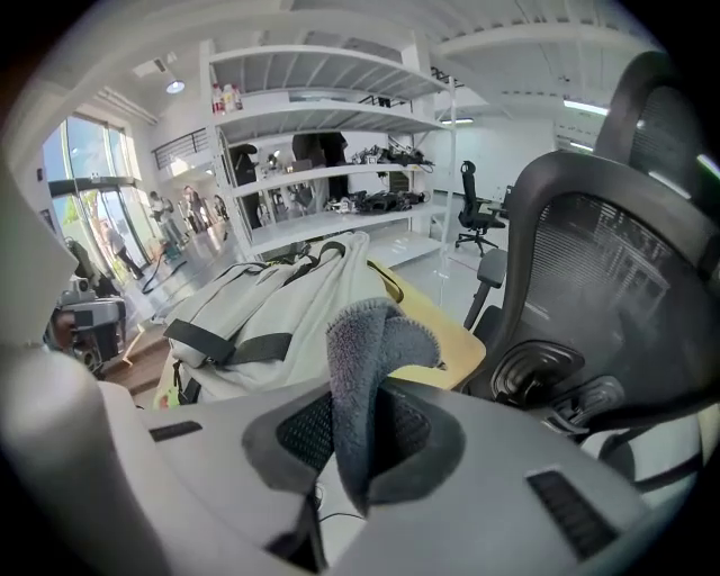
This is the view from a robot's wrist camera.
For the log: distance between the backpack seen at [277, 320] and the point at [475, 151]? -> Roughly 5670 mm.
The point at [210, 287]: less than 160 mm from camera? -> No
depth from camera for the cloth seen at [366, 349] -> I'd say 75 mm.
